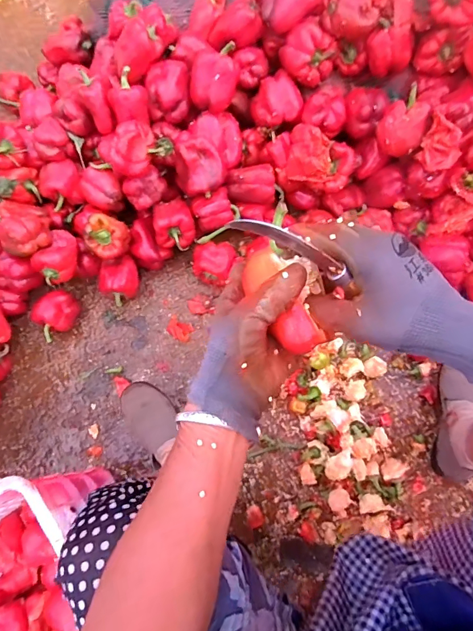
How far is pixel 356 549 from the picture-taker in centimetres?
46.4

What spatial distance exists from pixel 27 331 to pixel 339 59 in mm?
830

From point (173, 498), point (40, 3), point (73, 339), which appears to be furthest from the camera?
point (40, 3)

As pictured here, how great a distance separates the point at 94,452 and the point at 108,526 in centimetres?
50.2

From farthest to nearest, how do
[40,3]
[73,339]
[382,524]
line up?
[40,3] > [73,339] > [382,524]

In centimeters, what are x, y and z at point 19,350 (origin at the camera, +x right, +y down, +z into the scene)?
(-45.0, 7.3, 86.4)

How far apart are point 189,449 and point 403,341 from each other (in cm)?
17.1

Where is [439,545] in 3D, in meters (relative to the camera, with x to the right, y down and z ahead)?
(0.234, 0.265, 0.479)

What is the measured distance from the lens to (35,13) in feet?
3.656

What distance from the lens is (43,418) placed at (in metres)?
0.823

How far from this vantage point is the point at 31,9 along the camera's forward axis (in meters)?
1.124

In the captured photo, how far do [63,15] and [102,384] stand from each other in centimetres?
98.7

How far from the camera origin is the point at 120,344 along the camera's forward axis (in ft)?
2.825

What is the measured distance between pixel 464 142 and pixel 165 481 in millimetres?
761

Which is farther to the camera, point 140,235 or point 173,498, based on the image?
point 140,235

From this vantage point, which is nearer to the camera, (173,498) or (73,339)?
(173,498)

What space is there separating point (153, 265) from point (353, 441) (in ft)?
1.692

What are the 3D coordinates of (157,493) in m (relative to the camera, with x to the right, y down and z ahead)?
(-0.056, 0.126, 0.294)

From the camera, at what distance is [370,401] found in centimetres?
79.6

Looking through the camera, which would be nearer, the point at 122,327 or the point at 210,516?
the point at 210,516

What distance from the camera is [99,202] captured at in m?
0.839

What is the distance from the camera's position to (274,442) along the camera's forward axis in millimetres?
779

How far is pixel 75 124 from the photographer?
2.622 feet
